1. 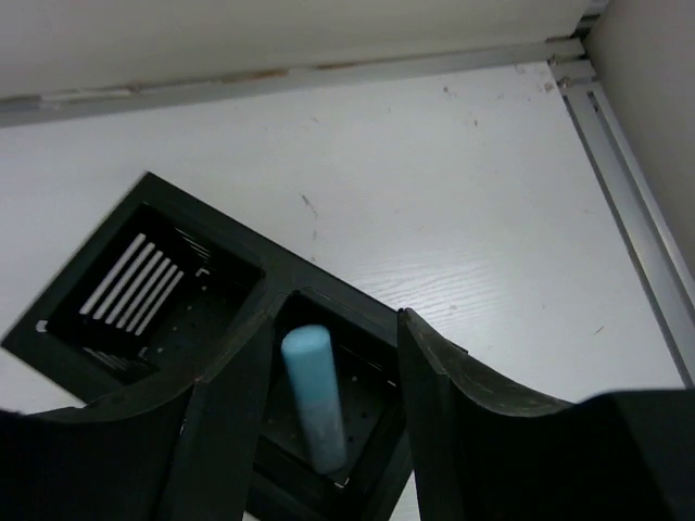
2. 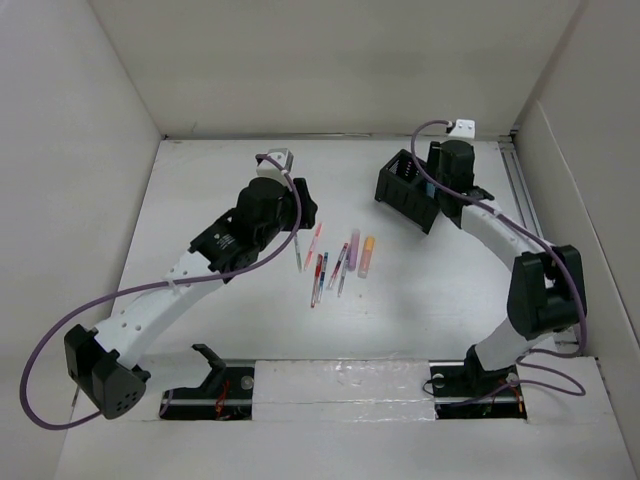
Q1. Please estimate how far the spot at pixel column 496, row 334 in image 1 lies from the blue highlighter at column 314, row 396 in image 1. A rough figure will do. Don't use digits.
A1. Eighteen centimetres.

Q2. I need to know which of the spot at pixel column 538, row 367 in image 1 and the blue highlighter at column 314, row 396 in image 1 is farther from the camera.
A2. The spot at pixel column 538, row 367 in image 1.

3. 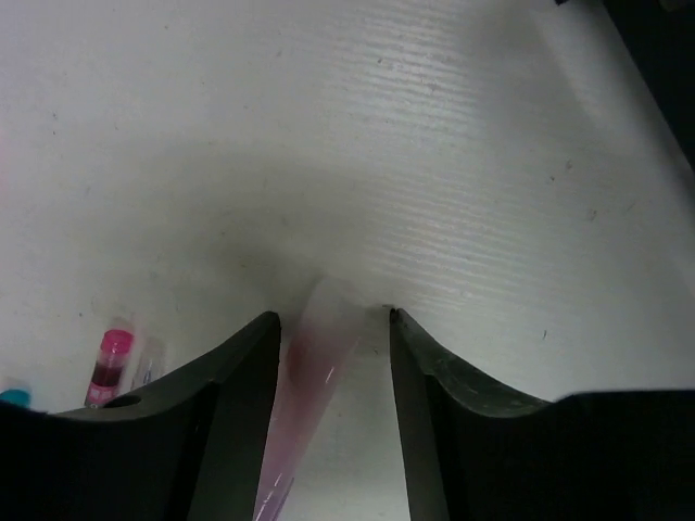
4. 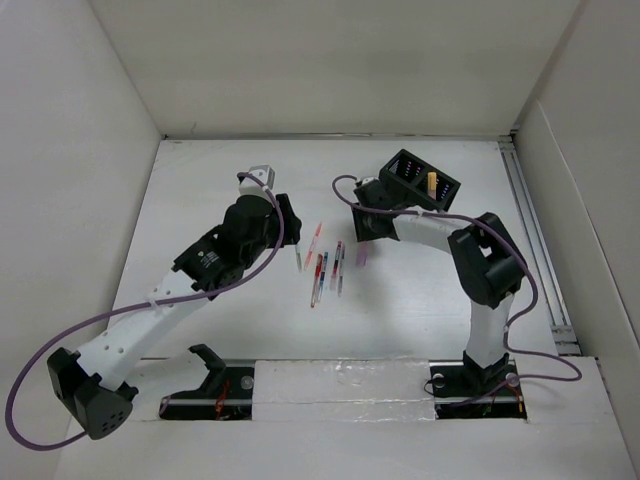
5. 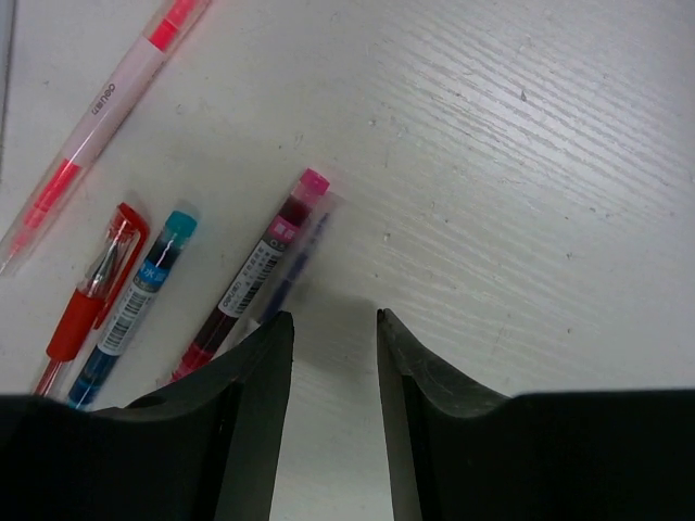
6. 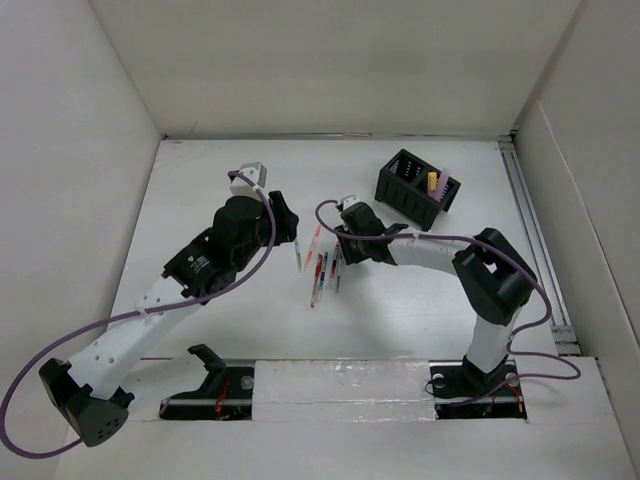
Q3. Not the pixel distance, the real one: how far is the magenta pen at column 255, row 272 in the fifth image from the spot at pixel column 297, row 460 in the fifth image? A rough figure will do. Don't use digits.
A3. Eight centimetres.

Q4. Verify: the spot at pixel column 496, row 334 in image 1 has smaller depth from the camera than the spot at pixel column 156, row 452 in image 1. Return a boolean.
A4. False

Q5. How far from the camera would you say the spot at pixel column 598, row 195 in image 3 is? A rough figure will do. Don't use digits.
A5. Fourteen centimetres.

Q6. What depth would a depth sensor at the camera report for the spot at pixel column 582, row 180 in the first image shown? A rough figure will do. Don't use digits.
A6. Thirty-eight centimetres.

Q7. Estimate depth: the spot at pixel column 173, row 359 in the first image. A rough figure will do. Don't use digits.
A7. Twenty-nine centimetres.

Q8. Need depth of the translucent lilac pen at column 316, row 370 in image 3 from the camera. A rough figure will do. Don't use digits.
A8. Sixteen centimetres.

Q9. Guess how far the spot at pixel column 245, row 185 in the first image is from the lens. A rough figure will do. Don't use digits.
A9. Thirty-seven centimetres.

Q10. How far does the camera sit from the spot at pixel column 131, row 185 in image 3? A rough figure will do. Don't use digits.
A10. Fourteen centimetres.

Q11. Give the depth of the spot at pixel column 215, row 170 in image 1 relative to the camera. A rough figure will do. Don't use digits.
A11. Thirty-seven centimetres.

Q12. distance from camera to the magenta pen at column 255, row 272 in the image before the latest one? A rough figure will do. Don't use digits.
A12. Fifteen centimetres.

